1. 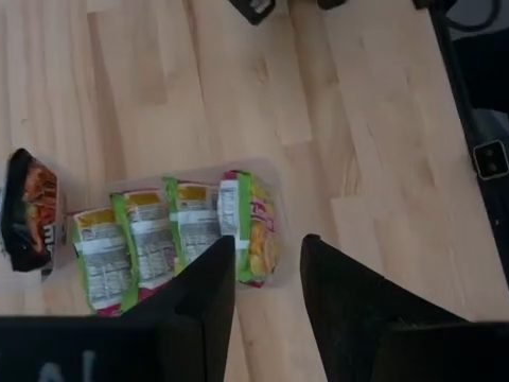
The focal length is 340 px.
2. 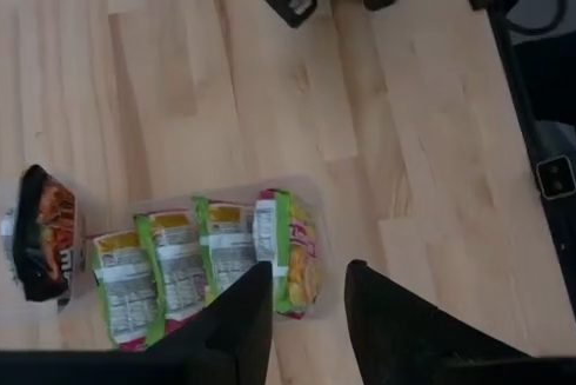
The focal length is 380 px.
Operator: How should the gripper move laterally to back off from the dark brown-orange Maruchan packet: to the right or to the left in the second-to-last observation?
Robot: Right.
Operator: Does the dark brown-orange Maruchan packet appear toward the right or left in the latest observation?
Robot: Left.
